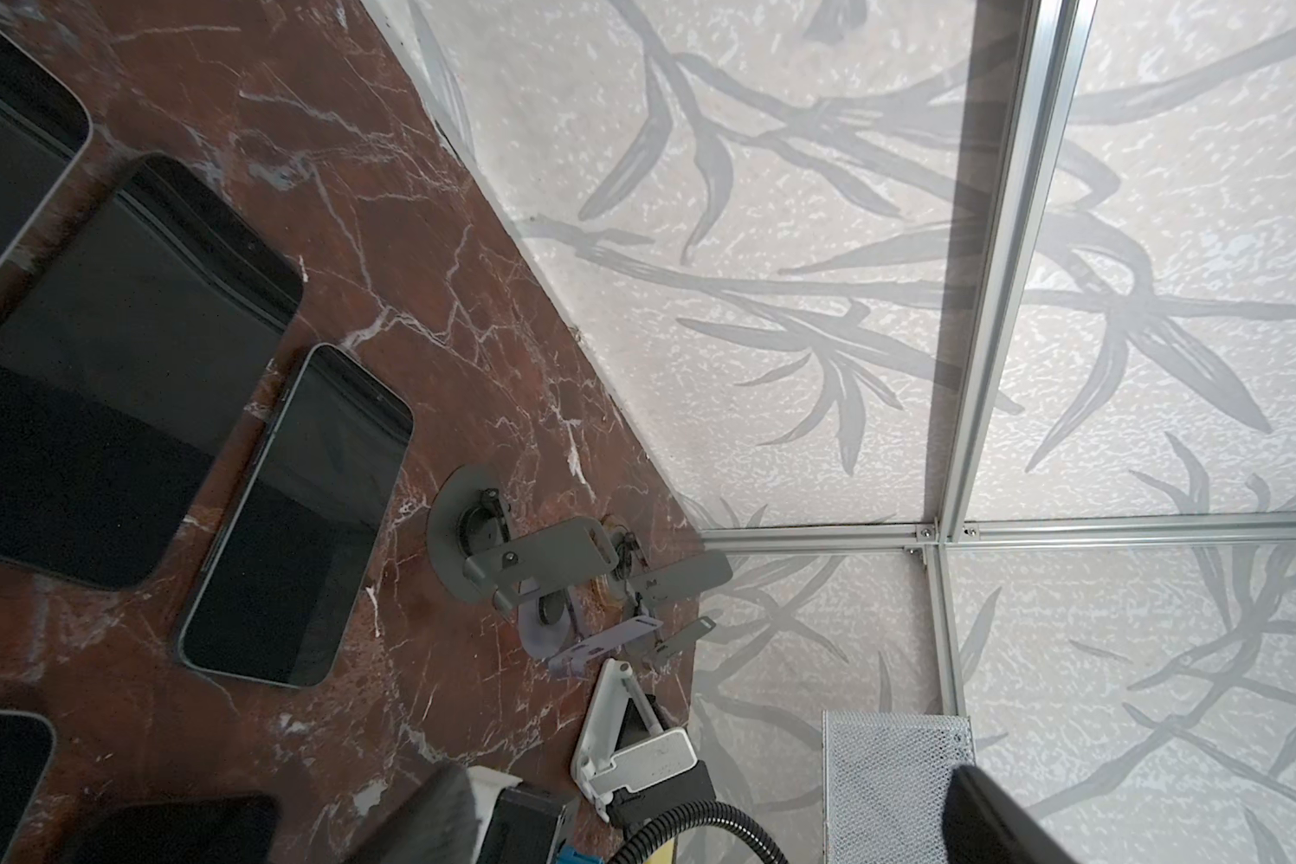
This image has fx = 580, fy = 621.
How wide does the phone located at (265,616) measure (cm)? 6.7 cm
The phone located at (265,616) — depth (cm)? 25.9 cm
